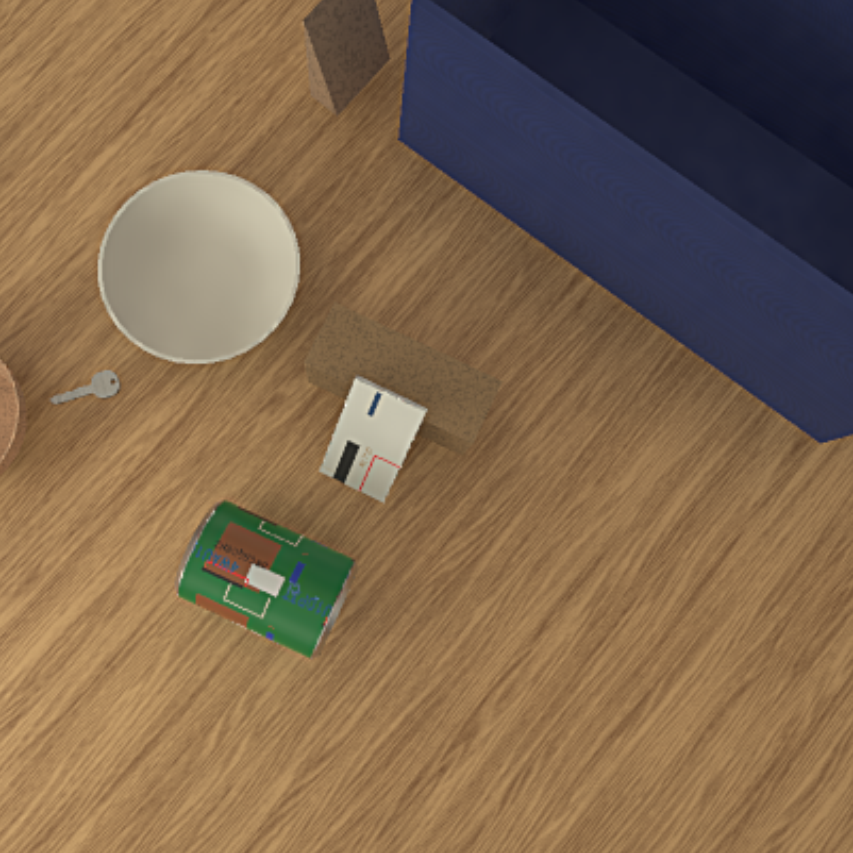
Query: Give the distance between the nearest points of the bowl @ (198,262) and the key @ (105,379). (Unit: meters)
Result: 0.04
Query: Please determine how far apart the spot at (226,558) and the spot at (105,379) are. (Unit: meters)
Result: 0.19
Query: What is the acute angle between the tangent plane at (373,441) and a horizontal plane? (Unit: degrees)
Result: 48
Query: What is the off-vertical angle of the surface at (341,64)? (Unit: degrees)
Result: 16
